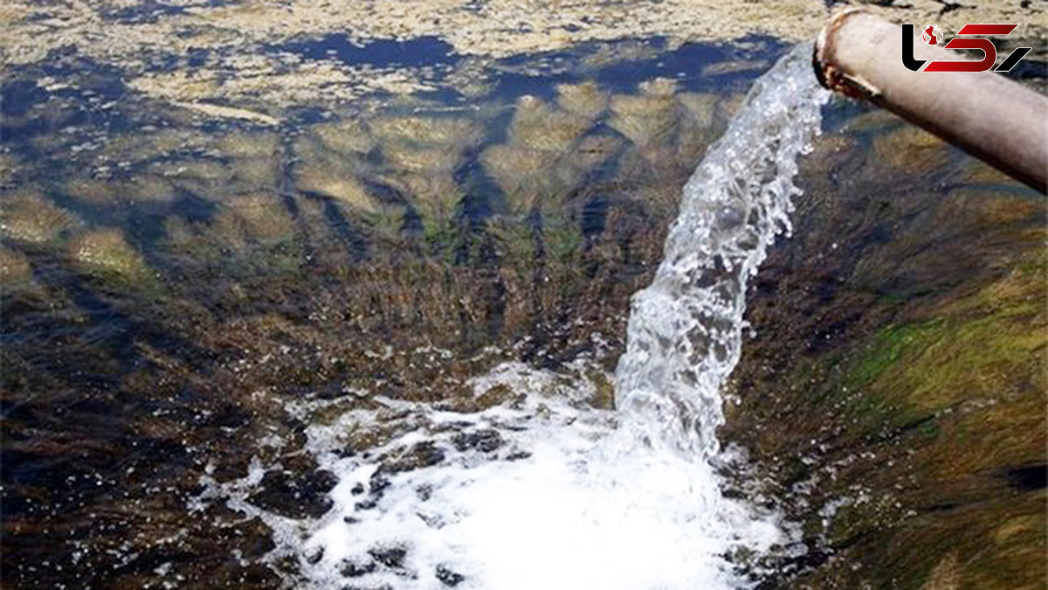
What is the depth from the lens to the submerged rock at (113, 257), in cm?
415.2
